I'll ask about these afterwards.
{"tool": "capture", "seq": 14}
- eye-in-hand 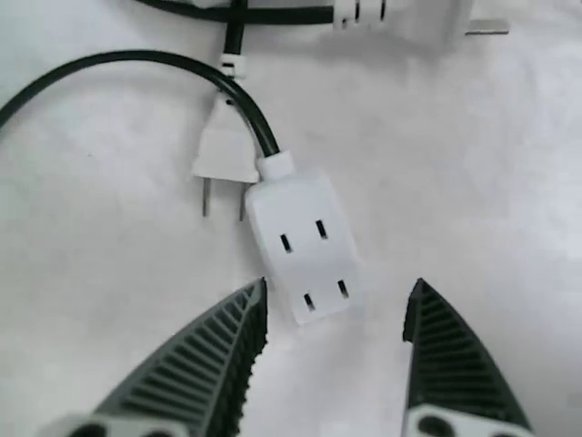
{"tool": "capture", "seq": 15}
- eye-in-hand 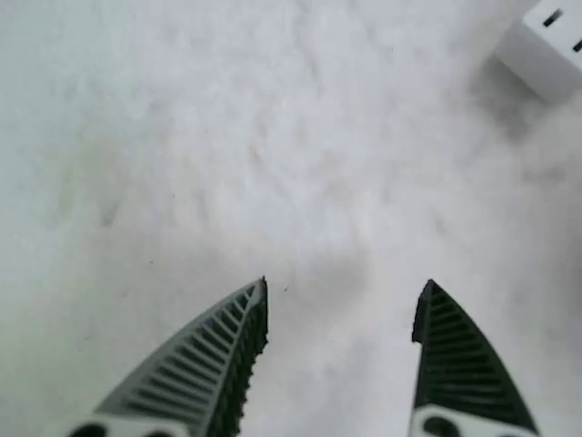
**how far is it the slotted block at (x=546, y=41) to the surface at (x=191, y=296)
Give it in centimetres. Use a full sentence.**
The straight-line distance between the slotted block at (x=546, y=41) and the surface at (x=191, y=296) is 15.7 cm.

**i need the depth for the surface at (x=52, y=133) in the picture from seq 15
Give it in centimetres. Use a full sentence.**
The camera's distance to the surface at (x=52, y=133) in the picture from seq 15 comes out to 19.3 cm.

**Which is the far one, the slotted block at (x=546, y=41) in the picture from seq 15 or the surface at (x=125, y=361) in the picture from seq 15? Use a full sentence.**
Comparing the surface at (x=125, y=361) in the picture from seq 15 and the slotted block at (x=546, y=41) in the picture from seq 15, the more distant object is the surface at (x=125, y=361) in the picture from seq 15.

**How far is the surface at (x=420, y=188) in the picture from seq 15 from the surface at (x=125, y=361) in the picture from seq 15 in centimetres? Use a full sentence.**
Measured point to point, the surface at (x=420, y=188) in the picture from seq 15 and the surface at (x=125, y=361) in the picture from seq 15 are 13.8 cm apart.

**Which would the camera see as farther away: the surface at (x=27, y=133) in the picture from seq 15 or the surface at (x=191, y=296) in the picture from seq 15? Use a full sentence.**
Checking the surface at (x=27, y=133) in the picture from seq 15 against the surface at (x=191, y=296) in the picture from seq 15, the farther from the camera turns out to be the surface at (x=27, y=133) in the picture from seq 15.

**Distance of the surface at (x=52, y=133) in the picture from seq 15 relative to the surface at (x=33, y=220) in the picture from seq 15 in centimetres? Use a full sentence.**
In the real scene, the surface at (x=33, y=220) in the picture from seq 15 and the surface at (x=52, y=133) in the picture from seq 15 are separated by 4.1 cm, point to point.

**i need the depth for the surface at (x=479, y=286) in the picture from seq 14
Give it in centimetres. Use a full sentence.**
The range from the camera to the surface at (x=479, y=286) in the picture from seq 14 is 15.6 cm.

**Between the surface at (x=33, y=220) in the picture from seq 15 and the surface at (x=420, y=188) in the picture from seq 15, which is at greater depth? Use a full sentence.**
Comparing the surface at (x=420, y=188) in the picture from seq 15 and the surface at (x=33, y=220) in the picture from seq 15, the more distant object is the surface at (x=33, y=220) in the picture from seq 15.

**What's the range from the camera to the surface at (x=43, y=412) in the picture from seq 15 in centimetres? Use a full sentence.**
Along the camera's viewing axis, the surface at (x=43, y=412) in the picture from seq 15 is 17.7 cm out.

